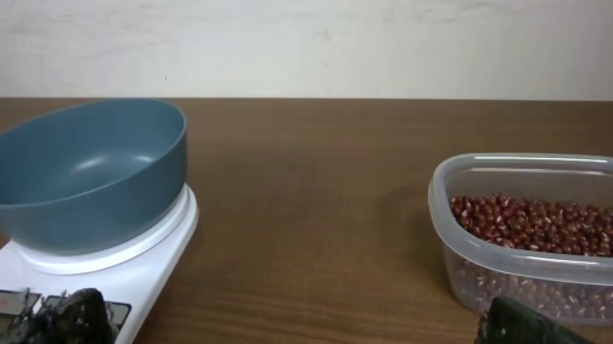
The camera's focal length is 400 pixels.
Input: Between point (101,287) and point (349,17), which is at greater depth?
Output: Point (349,17).
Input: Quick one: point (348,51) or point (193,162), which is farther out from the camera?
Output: Point (348,51).
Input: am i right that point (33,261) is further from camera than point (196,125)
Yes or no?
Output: No.
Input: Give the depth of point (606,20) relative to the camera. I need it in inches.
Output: About 19.6 in.
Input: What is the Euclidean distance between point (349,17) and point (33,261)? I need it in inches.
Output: About 18.2 in.
